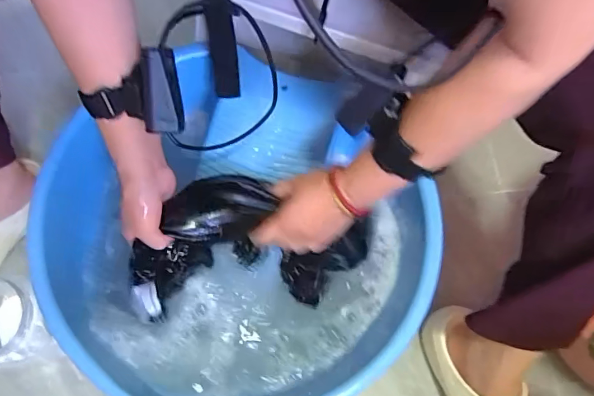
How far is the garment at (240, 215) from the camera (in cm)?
54.0
